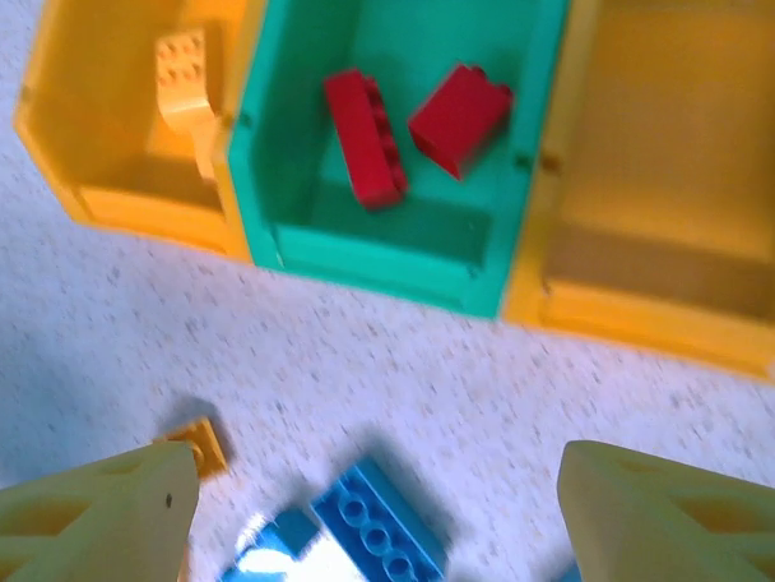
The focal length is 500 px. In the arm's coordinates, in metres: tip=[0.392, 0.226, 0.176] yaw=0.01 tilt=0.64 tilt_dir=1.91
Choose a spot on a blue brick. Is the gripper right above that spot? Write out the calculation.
Blue brick: pixel (386, 536)
Where the gripper would land: (451, 394)
Offset right in the image: about -0.030 m
Offset up in the image: about -0.064 m
Image right, in the arm's axes = (cos(yaw), sin(yaw)) = (cos(0.01), sin(0.01)) = (1.000, 0.010)
Image up, in the arm's axes = (-sin(yaw), cos(yaw)) = (-0.010, 1.000)
Move = offset right * image right + offset up * image up = -0.030 * (1.000, 0.010) + (-0.064) * (-0.010, 1.000) = (-0.029, -0.064) m
Goal = tip + move = (0.392, 0.226) + (-0.029, -0.064) = (0.363, 0.162) m
Length of the move = sqrt((-0.029)^2 + (-0.064)^2) = 0.070 m
Lined up (within 0.02 m)? 0.070 >= 0.02, so no
